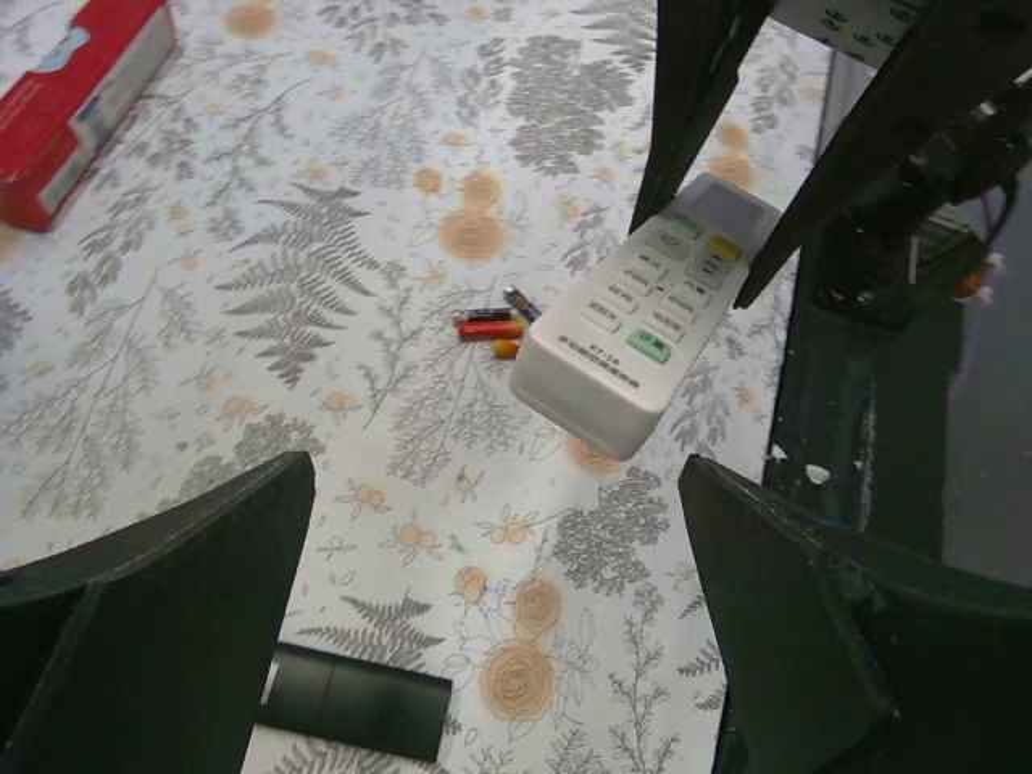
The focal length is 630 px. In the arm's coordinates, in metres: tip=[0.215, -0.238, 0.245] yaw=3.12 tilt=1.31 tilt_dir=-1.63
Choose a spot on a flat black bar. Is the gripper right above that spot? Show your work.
Flat black bar: at (355, 702)
Spot straight below the gripper: (451, 594)
Gap right in the image ≈ -0.047 m
Gap up in the image ≈ -0.055 m
Image right, in the arm's axes = (cos(yaw), sin(yaw)) = (cos(3.12), sin(3.12)) = (-1.000, 0.022)
Image up, in the arm's axes = (-sin(yaw), cos(yaw)) = (-0.022, -1.000)
Move = gap right × image right + gap up × image up = -0.047 × (-1.000, 0.022) + (-0.055) × (-0.022, -1.000) = (0.048, 0.054) m
Target = tip + move = (0.215, -0.238) + (0.048, 0.054) = (0.263, -0.184) m
Distance to move = √(0.048² + 0.054²) = 0.072 m
Lined up (within 0.02 m)? 0.072 ≥ 0.02, so no
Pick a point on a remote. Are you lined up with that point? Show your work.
Remote: at (637, 315)
Spot straight below the gripper: (451, 594)
Gap right in the image ≈ 0.033 m
Gap up in the image ≈ 0.038 m
Image right, in the arm's axes = (cos(yaw), sin(yaw)) = (cos(3.12), sin(3.12)) = (-1.000, 0.022)
Image up, in the arm's axes = (-sin(yaw), cos(yaw)) = (-0.022, -1.000)
Move = gap right × image right + gap up × image up = 0.033 × (-1.000, 0.022) + 0.038 × (-0.022, -1.000) = (-0.034, -0.037) m
Target = tip + move = (0.215, -0.238) + (-0.034, -0.037) = (0.181, -0.275) m
Distance to move = √((-0.034)² + (-0.037)²) = 0.050 m
Lined up (within 0.02 m)? 0.050 ≥ 0.02, so no
